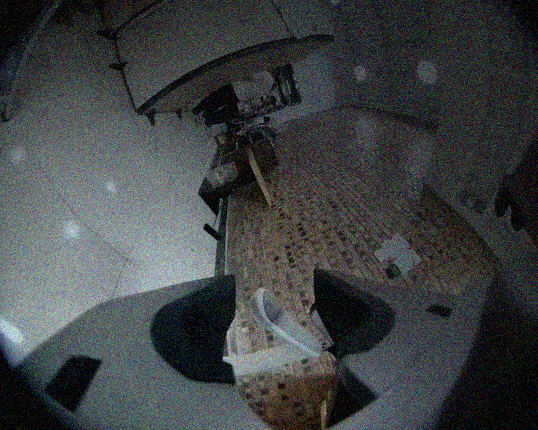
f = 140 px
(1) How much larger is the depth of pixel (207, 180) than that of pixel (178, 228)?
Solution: 728 millimetres
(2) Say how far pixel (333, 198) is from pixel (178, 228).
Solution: 1455 millimetres
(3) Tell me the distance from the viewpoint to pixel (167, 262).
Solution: 764 millimetres
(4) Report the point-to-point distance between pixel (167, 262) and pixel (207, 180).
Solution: 1216 millimetres
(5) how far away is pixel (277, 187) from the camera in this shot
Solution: 1818 millimetres
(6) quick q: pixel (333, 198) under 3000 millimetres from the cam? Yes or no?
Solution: yes
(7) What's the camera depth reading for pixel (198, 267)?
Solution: 1038 millimetres
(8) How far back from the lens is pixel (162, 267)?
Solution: 706 millimetres
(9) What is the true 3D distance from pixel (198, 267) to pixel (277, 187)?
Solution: 1324 millimetres
